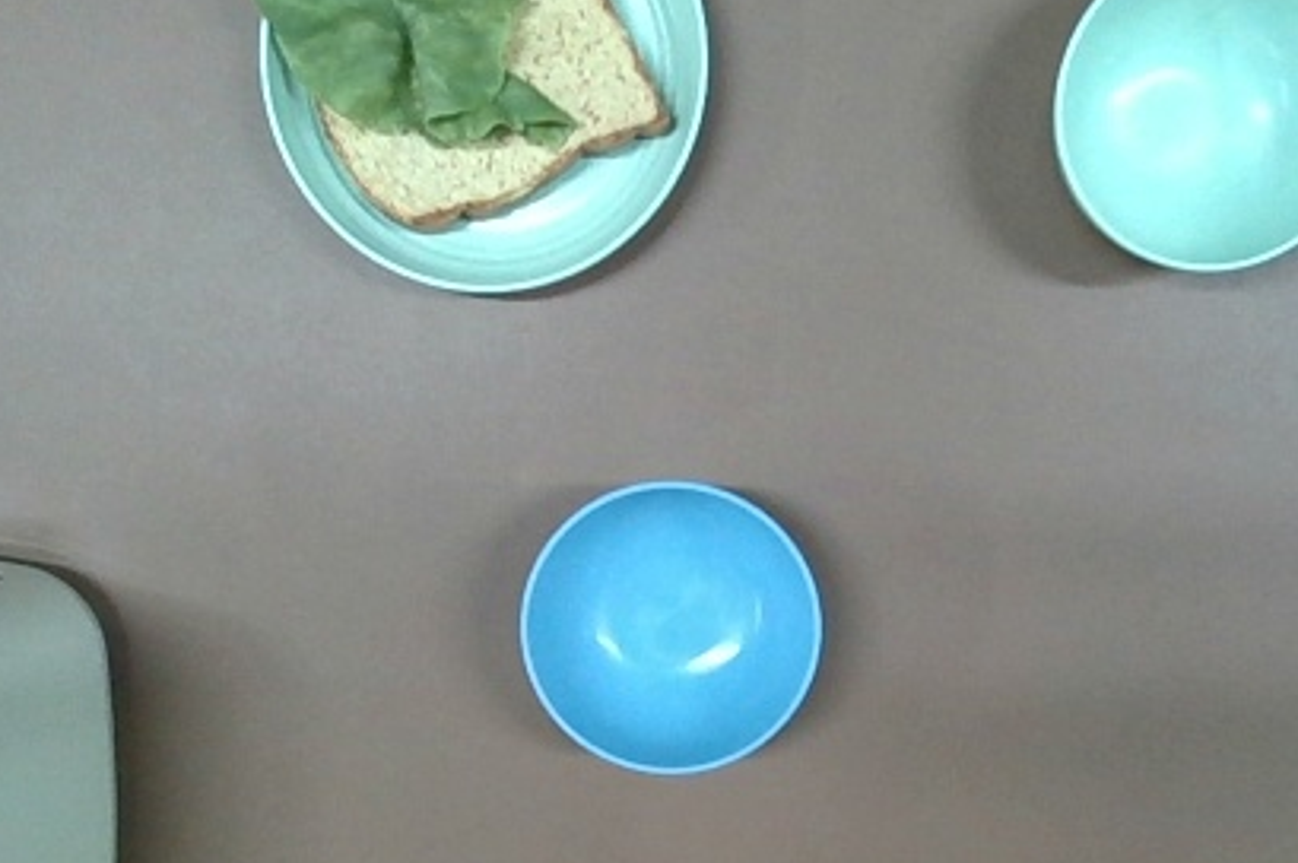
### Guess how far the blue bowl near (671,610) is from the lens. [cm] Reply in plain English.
The depth at the blue bowl near (671,610) is 59.8 centimeters.

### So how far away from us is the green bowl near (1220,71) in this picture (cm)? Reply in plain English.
The depth of the green bowl near (1220,71) is 54.4 centimeters.

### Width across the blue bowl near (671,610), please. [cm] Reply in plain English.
The blue bowl near (671,610) measures 13.8 centimeters across.

